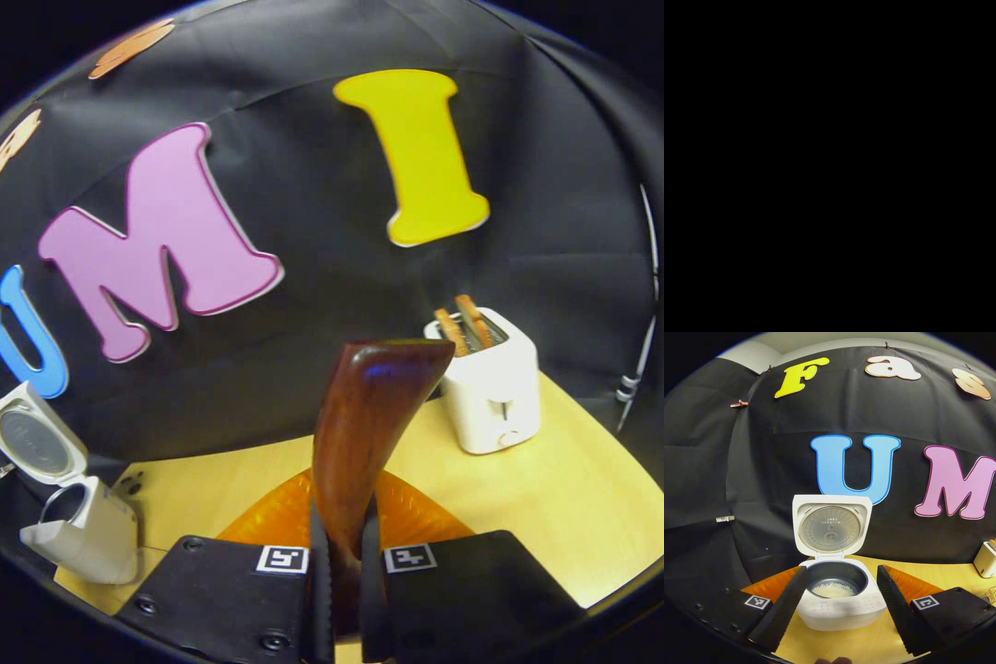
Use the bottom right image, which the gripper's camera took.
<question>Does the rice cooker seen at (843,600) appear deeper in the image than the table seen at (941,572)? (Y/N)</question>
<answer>N</answer>
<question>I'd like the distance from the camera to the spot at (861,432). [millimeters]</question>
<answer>It's about 471 mm away.</answer>
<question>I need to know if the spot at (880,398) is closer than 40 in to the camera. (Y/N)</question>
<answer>Y</answer>
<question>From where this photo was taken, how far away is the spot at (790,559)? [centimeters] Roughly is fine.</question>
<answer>Estimated at 84 cm.</answer>
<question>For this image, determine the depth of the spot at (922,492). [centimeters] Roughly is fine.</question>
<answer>That's 46 cm.</answer>
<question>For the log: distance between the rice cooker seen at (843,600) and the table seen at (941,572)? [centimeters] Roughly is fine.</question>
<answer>It's about 62 cm.</answer>
